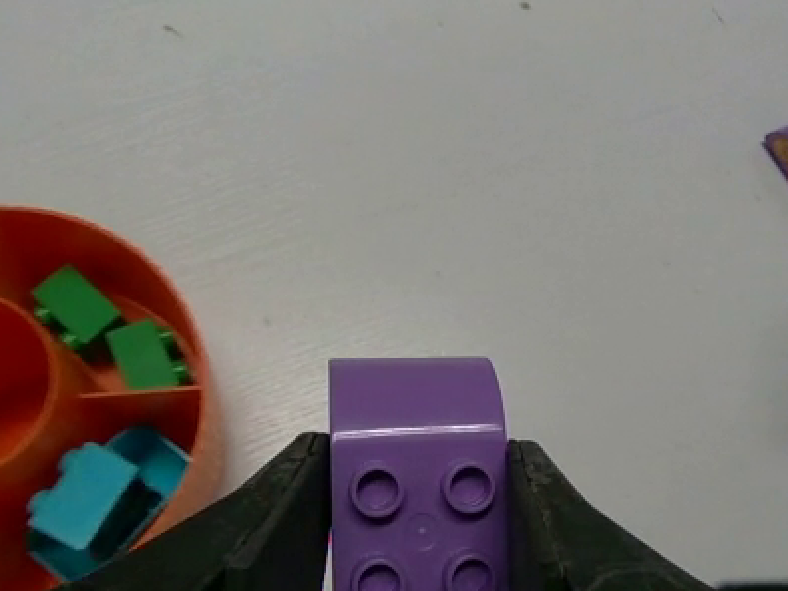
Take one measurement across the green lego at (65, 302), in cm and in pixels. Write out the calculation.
Physical span ≈ 3.2 cm
Endpoints: (43, 280), (101, 338)
Span in pixels = √((101 - 43)² + (338 - 280)²) = 82 px
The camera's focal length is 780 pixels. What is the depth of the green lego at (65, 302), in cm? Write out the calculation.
Depth = focal length · physical span / span in pixels = 780 · 3.2 / 82 = 30.4 cm
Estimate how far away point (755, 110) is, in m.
0.474
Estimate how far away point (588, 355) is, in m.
0.407
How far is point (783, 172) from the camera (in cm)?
46.3
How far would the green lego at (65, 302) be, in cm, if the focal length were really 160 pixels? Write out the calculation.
Depth = focal length · physical span / span in pixels = 160 · 3.2 / 82 = 6.2 cm
